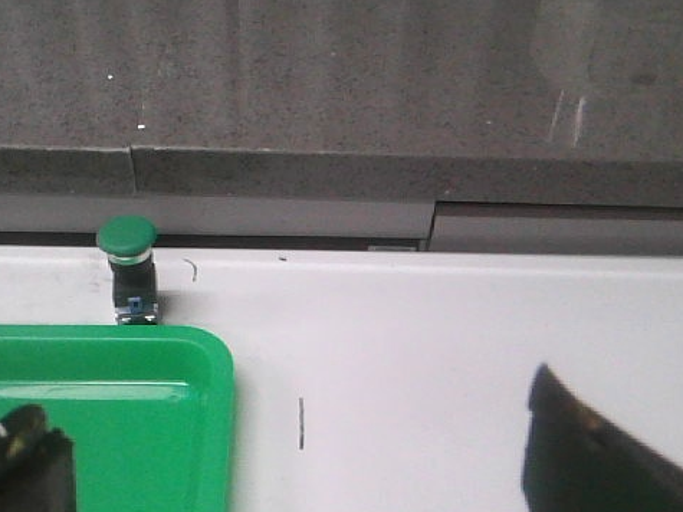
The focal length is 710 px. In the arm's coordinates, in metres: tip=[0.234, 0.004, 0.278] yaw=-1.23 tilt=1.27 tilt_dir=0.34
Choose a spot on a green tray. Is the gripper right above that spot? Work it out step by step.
Green tray: at (141, 394)
Spot straight below the gripper: below the image
Offset right in the image: about -0.098 m
Offset up in the image: about 0.230 m
Image right, in the arm's axes = (cos(yaw), sin(yaw)) = (cos(-1.23), sin(-1.23)) = (0.334, -0.942)
Image up, in the arm's axes = (-sin(yaw), cos(yaw)) = (0.942, 0.334)
Move = offset right * image right + offset up * image up = -0.098 * (0.334, -0.942) + 0.230 * (0.942, 0.334) = (0.184, 0.169) m
Target = tip + move = (0.234, 0.004) + (0.184, 0.169) = (0.418, 0.173) m
Length of the move = sqrt(0.184^2 + 0.169^2) = 0.250 m
Lined up (within 0.02 m)? 0.250 >= 0.02, so no
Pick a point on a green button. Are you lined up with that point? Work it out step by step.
Green button: at (125, 236)
Spot straight below the gripper: below the image
Offset right in the image: about -0.106 m
Offset up in the image: about 0.296 m
Image right, in the arm's axes = (cos(yaw), sin(yaw)) = (cos(-1.23), sin(-1.23)) = (0.334, -0.942)
Image up, in the arm's axes = (-sin(yaw), cos(yaw)) = (0.942, 0.334)
Move = offset right * image right + offset up * image up = -0.106 * (0.334, -0.942) + 0.296 * (0.942, 0.334) = (0.243, 0.199) m
Target = tip + move = (0.234, 0.004) + (0.243, 0.199) = (0.477, 0.203) m
Length of the move = sqrt(0.243^2 + 0.199^2) = 0.314 m
Lined up (within 0.02 m)? 0.314 >= 0.02, so no
